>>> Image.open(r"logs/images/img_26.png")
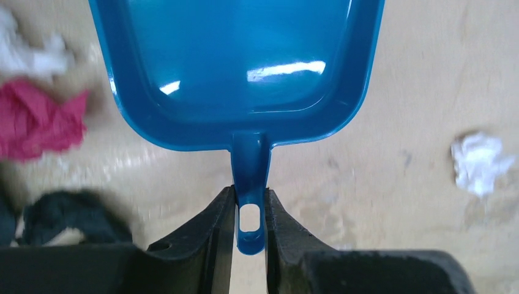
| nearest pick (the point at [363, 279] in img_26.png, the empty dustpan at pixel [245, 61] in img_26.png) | The point at [363, 279] in img_26.png |
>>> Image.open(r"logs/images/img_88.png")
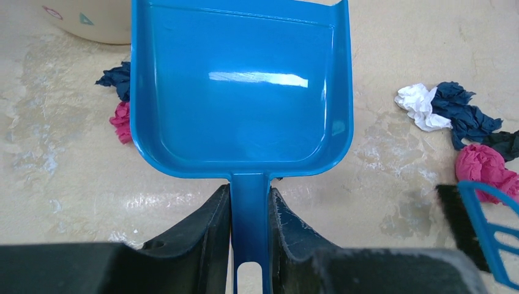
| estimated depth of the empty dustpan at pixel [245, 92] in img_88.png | 6.0 in |
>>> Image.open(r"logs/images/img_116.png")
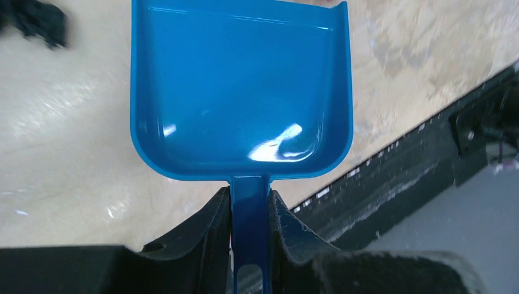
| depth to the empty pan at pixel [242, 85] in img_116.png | 5.7 in |
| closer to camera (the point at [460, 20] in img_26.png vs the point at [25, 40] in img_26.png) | The point at [25, 40] in img_26.png |
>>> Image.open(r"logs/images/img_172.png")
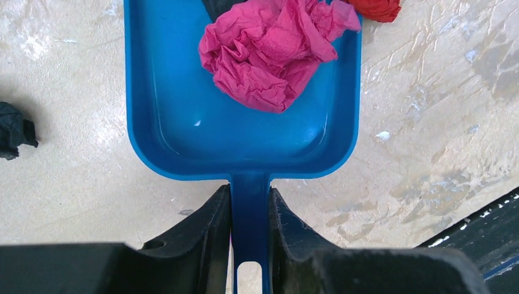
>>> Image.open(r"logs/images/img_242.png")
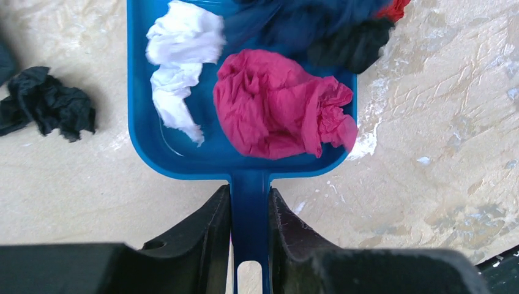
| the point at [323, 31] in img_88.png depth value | 6.5 in |
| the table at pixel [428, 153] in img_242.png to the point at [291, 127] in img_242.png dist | 5.0 in |
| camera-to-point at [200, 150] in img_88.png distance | 5.8 in |
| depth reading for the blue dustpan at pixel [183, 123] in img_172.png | 5.8 in |
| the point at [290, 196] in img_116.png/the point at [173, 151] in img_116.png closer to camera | The point at [173, 151] in img_116.png |
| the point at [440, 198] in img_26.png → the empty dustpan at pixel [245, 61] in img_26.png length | 9.8 in |
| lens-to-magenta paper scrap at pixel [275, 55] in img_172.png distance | 4.8 in |
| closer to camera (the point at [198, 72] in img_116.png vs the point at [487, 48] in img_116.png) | The point at [198, 72] in img_116.png |
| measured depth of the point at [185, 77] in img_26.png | 4.6 in |
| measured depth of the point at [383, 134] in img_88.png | 12.2 in |
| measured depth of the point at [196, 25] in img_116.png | 5.4 in |
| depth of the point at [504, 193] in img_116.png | 16.8 in |
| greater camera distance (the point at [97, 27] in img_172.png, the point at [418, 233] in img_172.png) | The point at [418, 233] in img_172.png |
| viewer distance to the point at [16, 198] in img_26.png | 6.9 in |
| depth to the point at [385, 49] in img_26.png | 7.1 in |
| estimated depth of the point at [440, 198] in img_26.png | 10.2 in |
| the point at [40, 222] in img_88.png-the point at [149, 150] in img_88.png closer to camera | The point at [149, 150] in img_88.png |
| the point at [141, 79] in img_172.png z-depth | 5.4 in |
